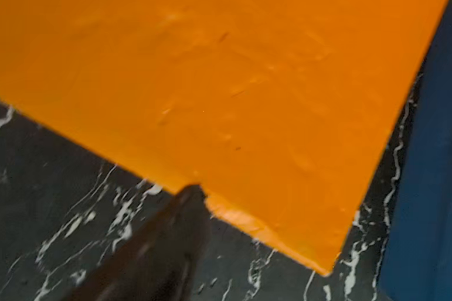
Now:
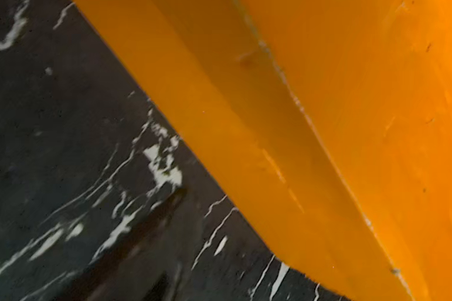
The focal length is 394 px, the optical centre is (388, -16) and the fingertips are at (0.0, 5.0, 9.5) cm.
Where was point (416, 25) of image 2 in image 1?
[197, 25]
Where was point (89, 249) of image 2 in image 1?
[104, 225]
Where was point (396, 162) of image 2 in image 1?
[186, 136]
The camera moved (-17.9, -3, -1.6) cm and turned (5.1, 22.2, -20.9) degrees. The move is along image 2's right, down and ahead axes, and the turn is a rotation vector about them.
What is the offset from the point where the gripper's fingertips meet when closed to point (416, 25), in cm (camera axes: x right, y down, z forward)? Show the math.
Same point in image 1: (197, 25)
Lens distortion: small
Without the rotation = (197, 25) rotated by (-5.1, -22.2, 20.9) degrees = (-60, -50)
Disparity in x = -60 - 416 = -476 px
Pixels from centre = -60 - 388 = -448 px
Depth = (focal length * move right - pixels from centre * move ahead) / disparity = (394 * (-17.9) - (-448) * (-1.6)) / (-476) = (-7052.6 - 716.8) / (-476) = -7769.4 / (-476) = 16.3 cm
Right of the camera = (x - centre x) * depth / focal length = (416 - 388) * 16.3 / 394 = 1.2 cm
Down from the camera = (y - centre y) * depth / focal length = (25 - (-16)) * 16.3 / 394 = 1.7 cm
Offset = (right, down, depth) - fingertips = (1.2, 1.7, 16.3) - (0.0, 5.0, 9.5) = (1.2, -3.3, 6.8) cm
Between the fingers? no
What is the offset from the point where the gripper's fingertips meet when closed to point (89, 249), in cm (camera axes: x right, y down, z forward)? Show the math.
Same point in image 1: (104, 225)
Lens distortion: small
Without the rotation = (104, 225) rotated by (-5.1, -22.2, 20.9) degrees = (-441, 206)
Disparity in x = -441 - 89 = -530 px
Pixels from centre = -441 - 388 = -829 px
Depth = (focal length * move right - pixels from centre * move ahead) / disparity = (394 * (-17.9) - (-829) * (-1.6)) / (-530) = (-7052.6 - 1326.4) / (-530) = -8379 / (-530) = 15.8 cm
Right of the camera ~ -12.0 cm
Down from the camera ~ 10.0 cm
Offset = (right, down, depth) - fingertips = (-12.0, 10.0, 15.8) - (0.0, 5.0, 9.5) = (-12.0, 5.0, 6.3) cm
Between the fingers? no
